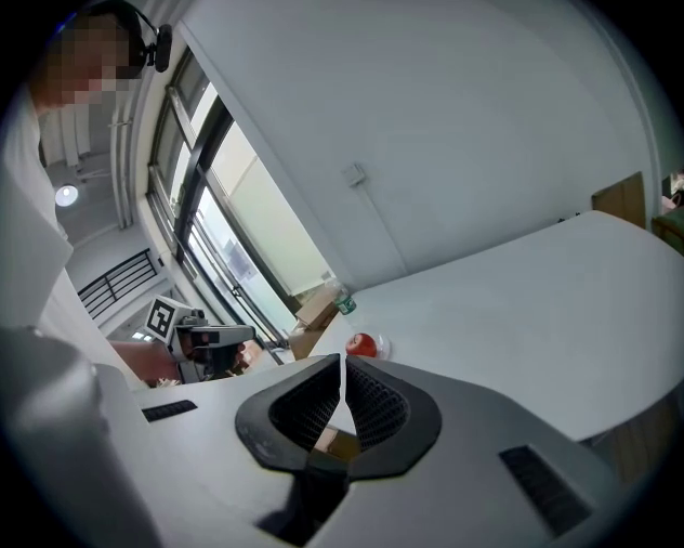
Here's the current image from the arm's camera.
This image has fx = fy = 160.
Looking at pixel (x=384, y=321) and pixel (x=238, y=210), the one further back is pixel (x=238, y=210).
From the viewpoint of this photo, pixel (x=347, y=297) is 557 millimetres away.
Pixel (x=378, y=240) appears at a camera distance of 746 millimetres.
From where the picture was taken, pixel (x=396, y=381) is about 66 millimetres away.
